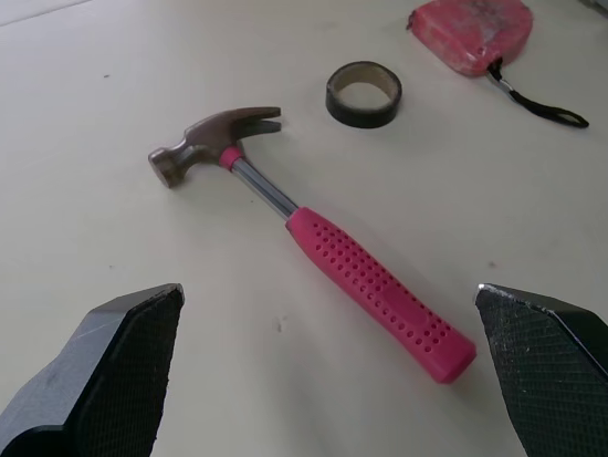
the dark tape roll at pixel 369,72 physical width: 42 millimetres
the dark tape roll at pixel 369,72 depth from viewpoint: 254 millimetres
